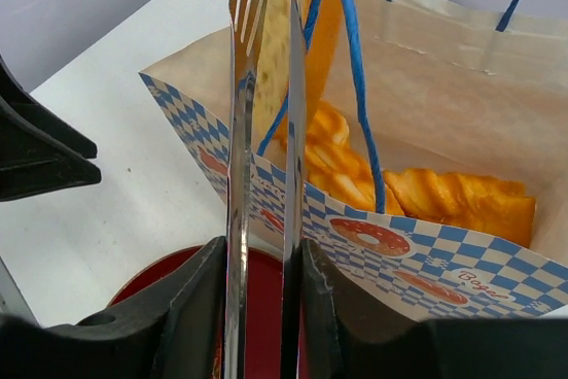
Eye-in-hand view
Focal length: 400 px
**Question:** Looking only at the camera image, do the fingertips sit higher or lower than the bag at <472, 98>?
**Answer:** lower

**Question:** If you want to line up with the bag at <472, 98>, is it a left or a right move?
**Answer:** right

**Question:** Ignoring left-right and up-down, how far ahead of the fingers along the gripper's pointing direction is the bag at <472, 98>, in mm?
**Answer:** roughly 184 millimetres

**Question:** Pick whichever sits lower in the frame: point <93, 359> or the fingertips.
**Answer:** point <93, 359>

